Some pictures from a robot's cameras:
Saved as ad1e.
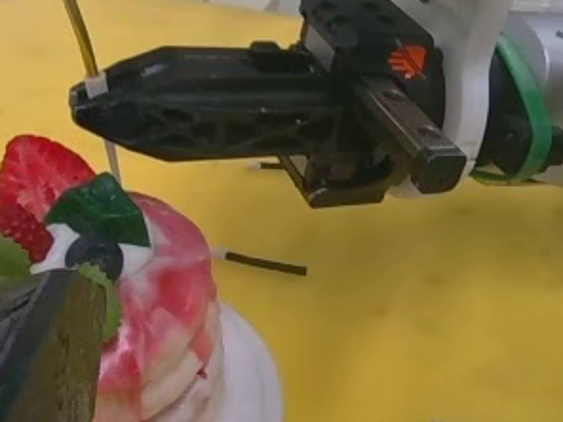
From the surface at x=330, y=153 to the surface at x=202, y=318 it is 2.5 inches.
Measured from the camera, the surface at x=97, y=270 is 7.2 inches away.
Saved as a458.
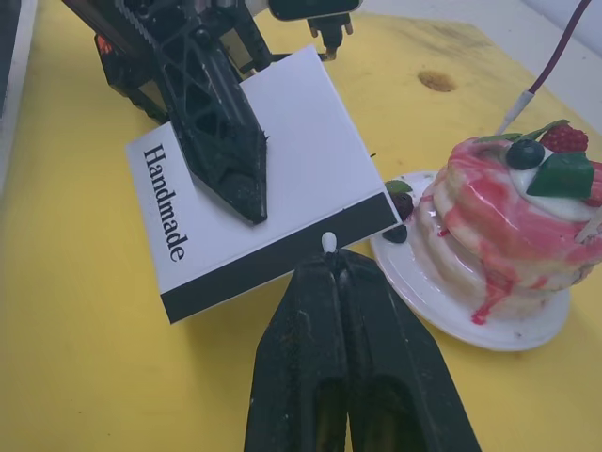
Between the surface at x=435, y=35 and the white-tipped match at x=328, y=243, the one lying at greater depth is the surface at x=435, y=35.
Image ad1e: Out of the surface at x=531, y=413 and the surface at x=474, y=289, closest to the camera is the surface at x=531, y=413.
